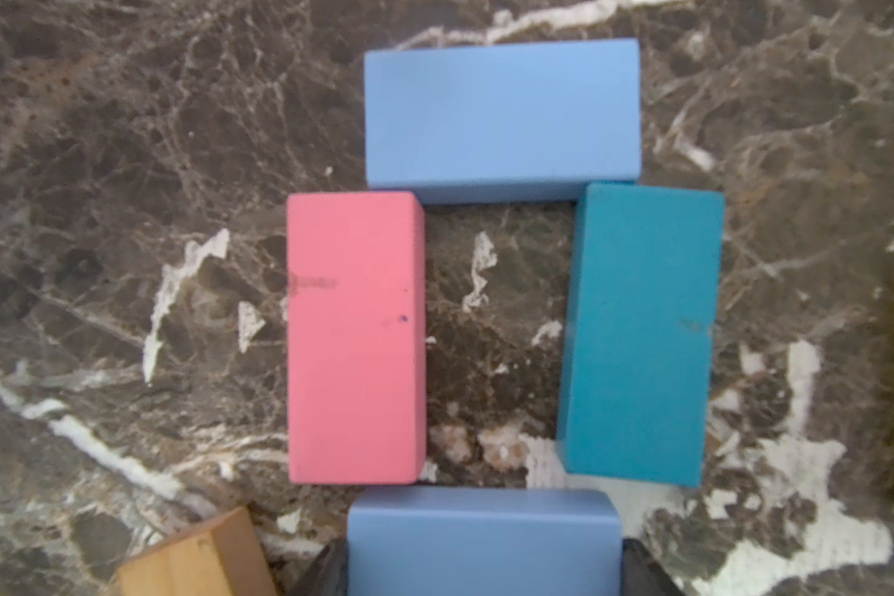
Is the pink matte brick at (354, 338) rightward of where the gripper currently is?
No
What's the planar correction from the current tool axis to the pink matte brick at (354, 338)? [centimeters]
Left 2.9 centimeters; up 4.6 centimeters
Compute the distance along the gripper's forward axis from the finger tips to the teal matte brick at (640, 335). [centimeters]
1.6 centimeters
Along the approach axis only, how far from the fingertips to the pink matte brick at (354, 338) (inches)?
0.7 inches
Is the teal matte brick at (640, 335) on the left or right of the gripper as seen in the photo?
Right
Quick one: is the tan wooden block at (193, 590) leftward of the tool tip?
Yes
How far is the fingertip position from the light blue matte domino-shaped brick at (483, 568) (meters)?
0.007 meters
